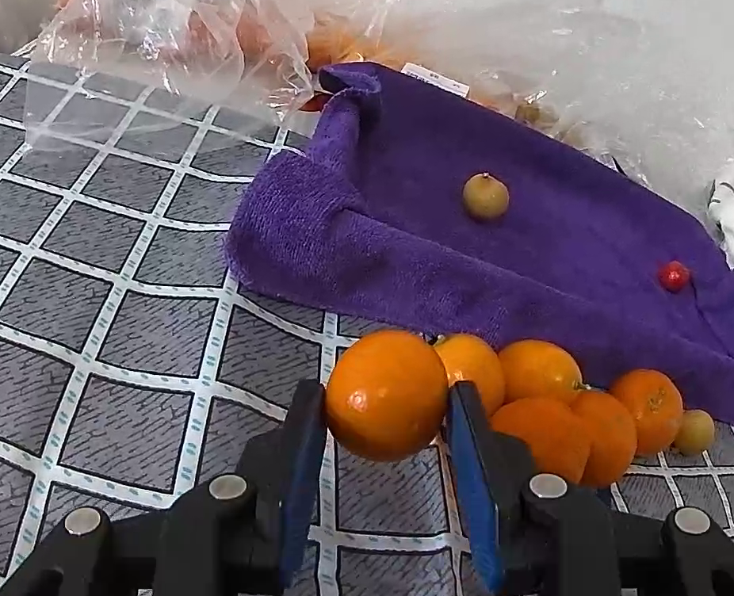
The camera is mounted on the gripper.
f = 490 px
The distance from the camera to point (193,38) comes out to 25.7 cm.
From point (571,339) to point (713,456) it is 12.7 cm.
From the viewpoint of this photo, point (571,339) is 20.0 cm away.
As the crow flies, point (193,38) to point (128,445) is 24.4 cm.
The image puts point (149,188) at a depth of 20.6 cm.
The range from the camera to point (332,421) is 11.2 cm.
